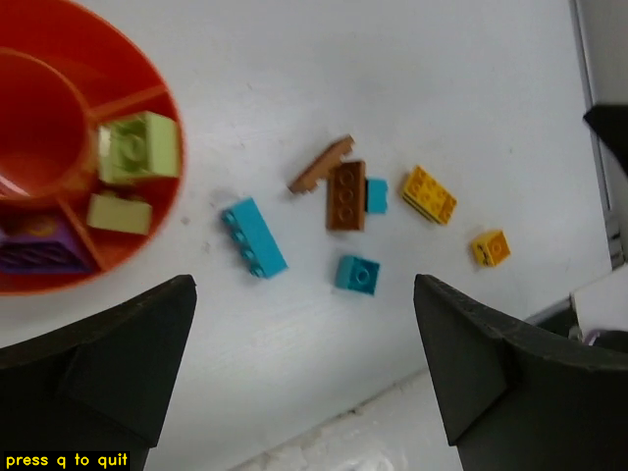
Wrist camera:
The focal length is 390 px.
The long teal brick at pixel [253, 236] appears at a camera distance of 29.3 cm.
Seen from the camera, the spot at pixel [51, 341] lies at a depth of 8.5 cm.
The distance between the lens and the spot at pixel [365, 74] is 37.5 cm.
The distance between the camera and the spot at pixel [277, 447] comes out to 32.9 cm.
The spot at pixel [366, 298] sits 37.2 cm from the camera.
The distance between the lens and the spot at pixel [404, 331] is 39.2 cm.
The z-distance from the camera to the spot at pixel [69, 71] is 22.0 cm.
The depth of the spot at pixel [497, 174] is 45.5 cm.
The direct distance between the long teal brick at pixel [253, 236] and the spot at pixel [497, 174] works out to 31.8 cm.
